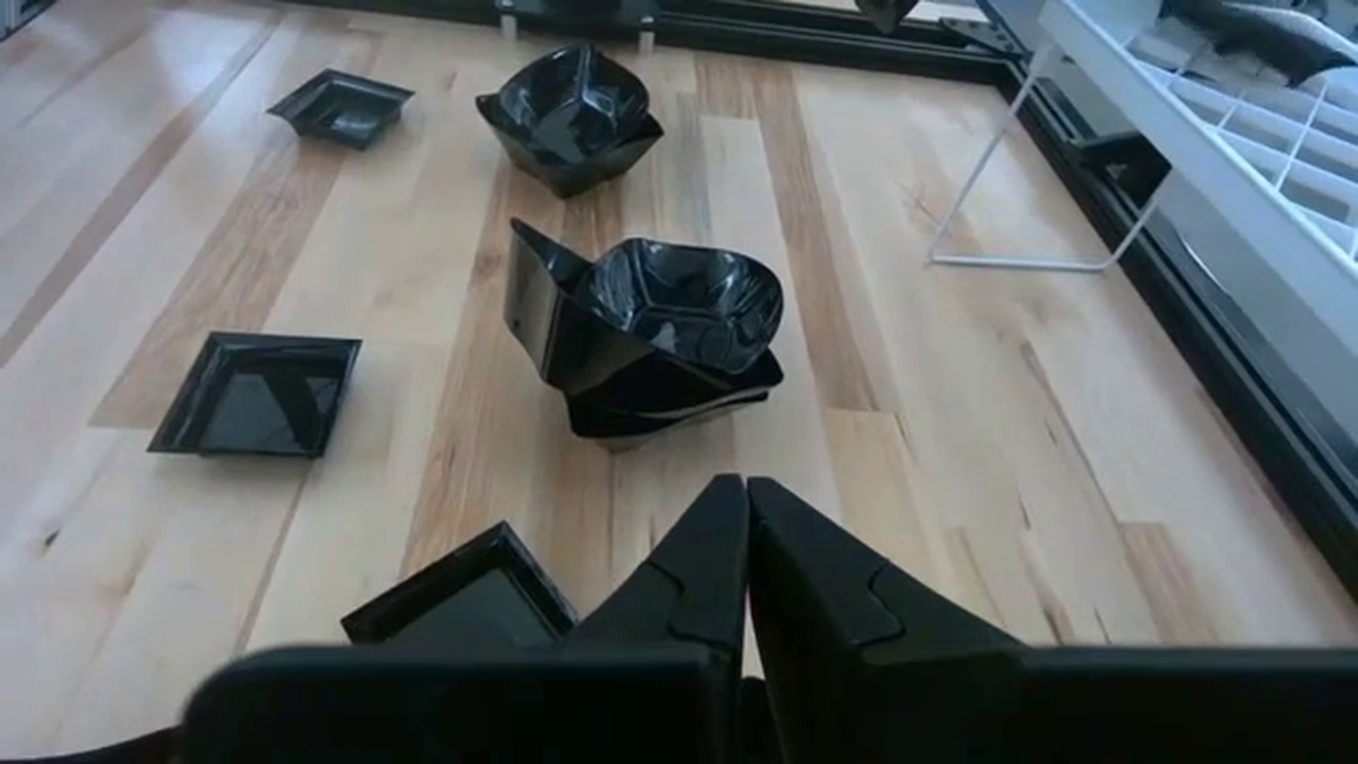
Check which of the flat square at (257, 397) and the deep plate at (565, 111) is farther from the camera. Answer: the deep plate
